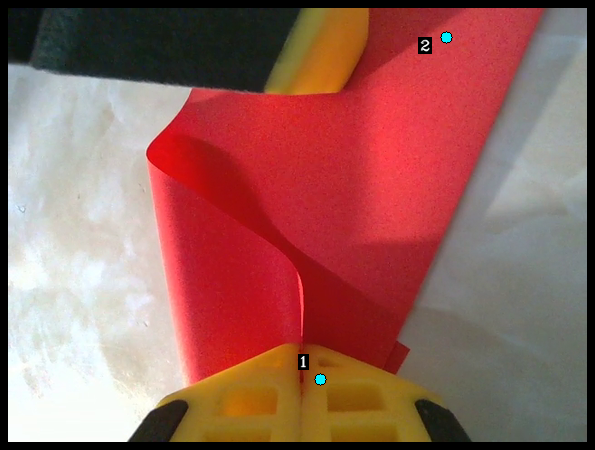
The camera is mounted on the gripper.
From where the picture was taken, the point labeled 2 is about 84mm away.
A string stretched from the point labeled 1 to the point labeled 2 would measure 83mm.
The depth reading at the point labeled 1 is 72mm.
